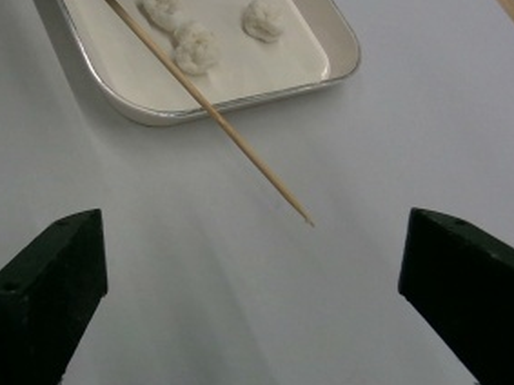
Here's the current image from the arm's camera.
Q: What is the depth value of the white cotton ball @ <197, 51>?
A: It's roughly 18.3 cm from the lens.
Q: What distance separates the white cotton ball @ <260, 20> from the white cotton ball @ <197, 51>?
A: 4.9 cm
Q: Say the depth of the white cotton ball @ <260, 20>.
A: The white cotton ball @ <260, 20> sits about 20.9 cm away.
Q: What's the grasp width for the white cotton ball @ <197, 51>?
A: My estimate is 2.0 cm.
